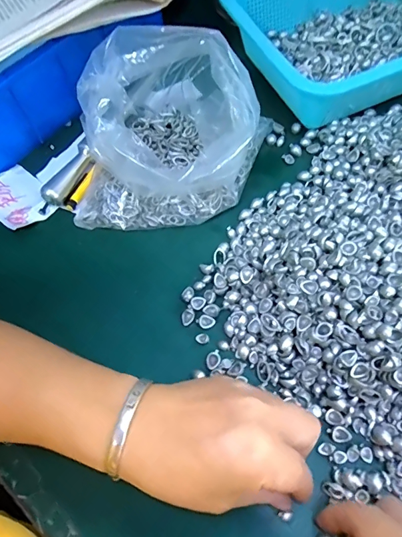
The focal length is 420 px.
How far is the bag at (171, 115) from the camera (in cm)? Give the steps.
Edges: (171, 25), (171, 226)
True size ≈ 17.2 cm
Size in pixels = 226 − 25 = 201 px
Distance from the camera = focal length × true size ÷ size in pixels = 420 × 17.2 ÷ 201 = 35.9 cm
